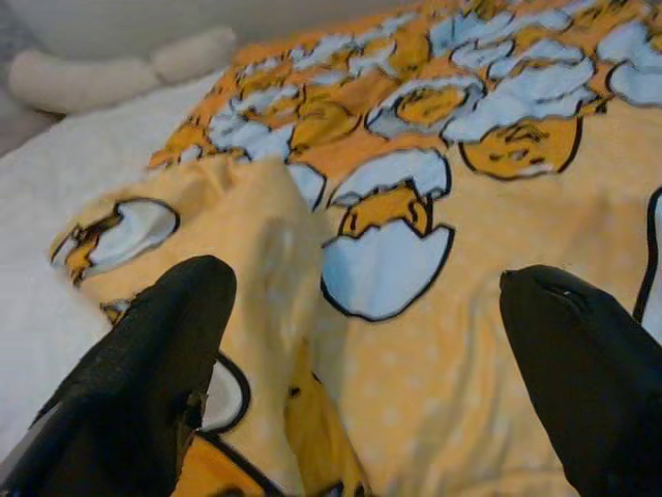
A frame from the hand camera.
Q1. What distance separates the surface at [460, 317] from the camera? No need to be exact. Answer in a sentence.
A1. That's 32 centimeters.

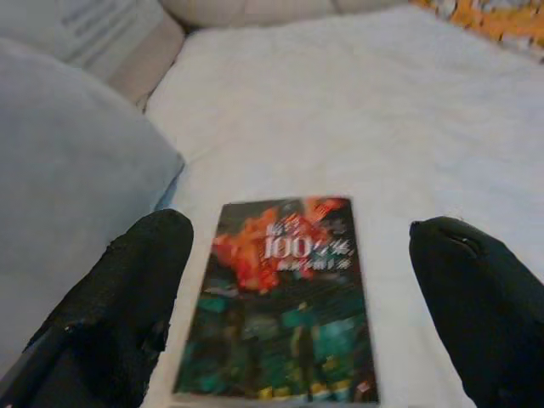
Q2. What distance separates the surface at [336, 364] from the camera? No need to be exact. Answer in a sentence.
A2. That's 26 centimeters.

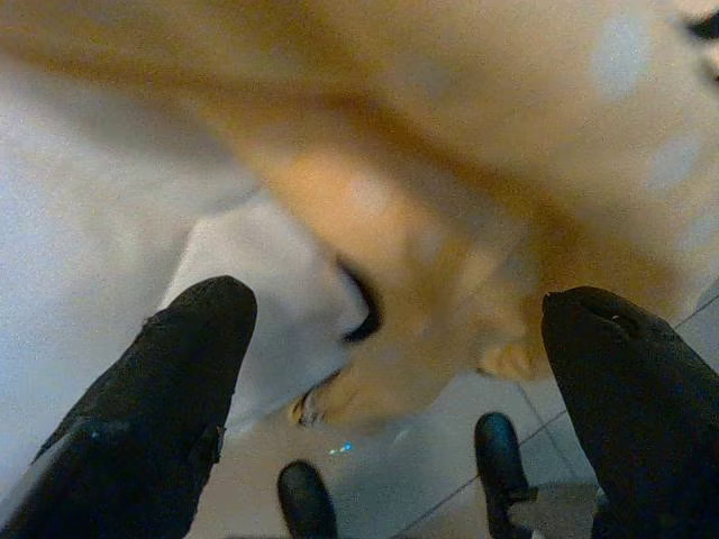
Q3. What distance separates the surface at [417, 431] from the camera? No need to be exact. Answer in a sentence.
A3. That's 69 centimeters.

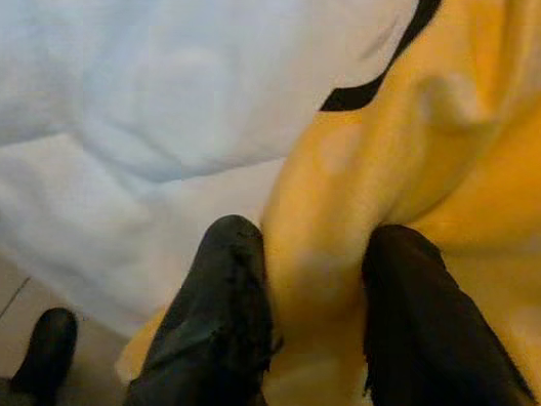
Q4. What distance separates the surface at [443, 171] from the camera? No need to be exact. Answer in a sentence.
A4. That's 8 centimeters.

